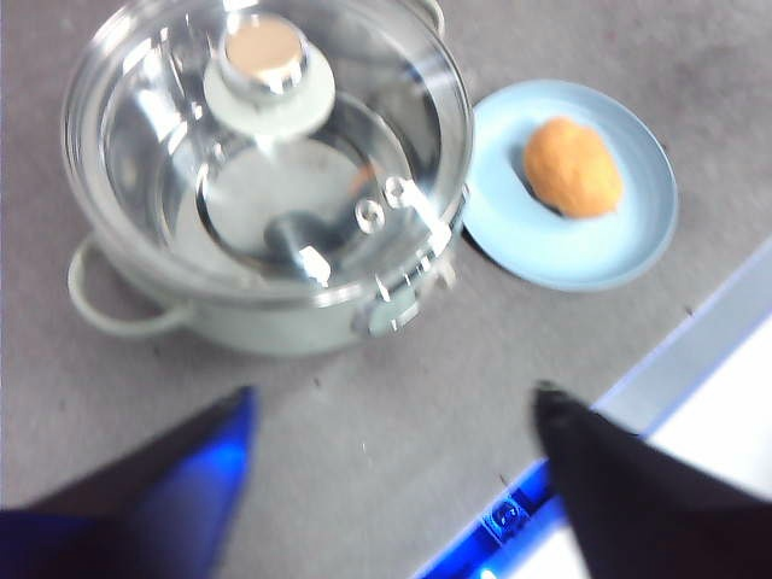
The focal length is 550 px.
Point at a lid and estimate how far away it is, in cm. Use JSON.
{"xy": [263, 181], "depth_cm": 44.3}
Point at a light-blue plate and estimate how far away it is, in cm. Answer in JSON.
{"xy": [556, 252], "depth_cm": 46.7}
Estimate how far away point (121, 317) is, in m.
0.424
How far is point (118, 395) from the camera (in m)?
0.406
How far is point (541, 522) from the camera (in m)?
0.404
